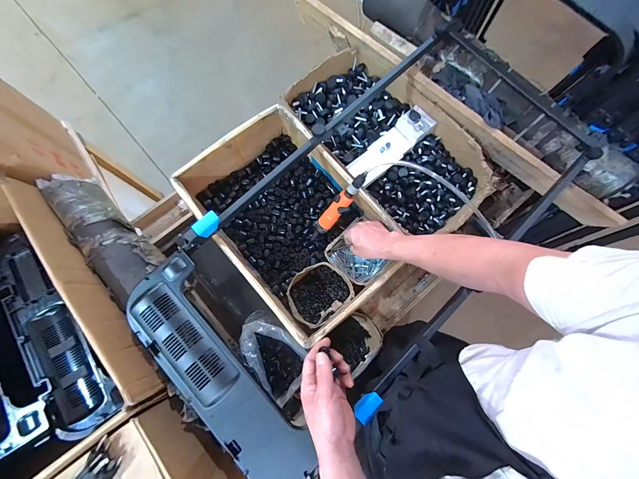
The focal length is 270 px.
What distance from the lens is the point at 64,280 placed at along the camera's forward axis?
531 mm

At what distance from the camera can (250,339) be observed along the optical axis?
1.999 feet

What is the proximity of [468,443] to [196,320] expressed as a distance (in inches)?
18.58

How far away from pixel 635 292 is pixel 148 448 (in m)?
0.703

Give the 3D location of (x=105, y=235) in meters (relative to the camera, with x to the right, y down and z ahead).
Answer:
(-0.490, -0.008, 0.624)

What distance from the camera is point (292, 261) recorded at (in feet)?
2.526

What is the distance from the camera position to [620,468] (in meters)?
0.178

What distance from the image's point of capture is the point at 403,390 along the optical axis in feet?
1.472

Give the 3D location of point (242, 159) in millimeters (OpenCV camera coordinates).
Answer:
(-221, -230, 779)

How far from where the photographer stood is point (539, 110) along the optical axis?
0.697m

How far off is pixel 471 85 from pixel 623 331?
75.4 centimetres

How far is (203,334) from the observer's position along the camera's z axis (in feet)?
1.732

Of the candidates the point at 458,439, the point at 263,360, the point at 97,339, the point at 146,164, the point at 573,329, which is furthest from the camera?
the point at 146,164

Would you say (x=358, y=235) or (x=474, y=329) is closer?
(x=358, y=235)

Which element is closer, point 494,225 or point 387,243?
point 387,243

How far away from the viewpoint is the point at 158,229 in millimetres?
861

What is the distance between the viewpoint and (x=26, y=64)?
1.603 metres

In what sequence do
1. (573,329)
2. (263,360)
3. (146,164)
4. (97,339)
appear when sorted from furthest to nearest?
(146,164), (263,360), (97,339), (573,329)

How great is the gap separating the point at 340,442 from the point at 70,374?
1.975 feet

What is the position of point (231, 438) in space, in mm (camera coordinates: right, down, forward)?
(-161, 364, 499)

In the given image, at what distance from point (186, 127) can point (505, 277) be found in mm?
1840

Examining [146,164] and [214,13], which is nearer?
[146,164]

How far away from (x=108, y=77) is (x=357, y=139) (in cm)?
163.4
